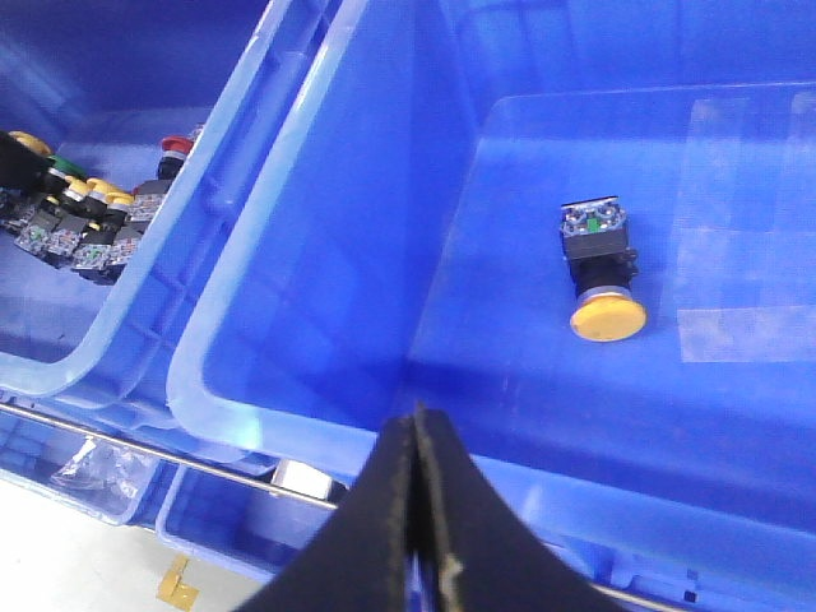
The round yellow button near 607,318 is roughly 3 centimetres across.
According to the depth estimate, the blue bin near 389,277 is 34 centimetres from the camera.
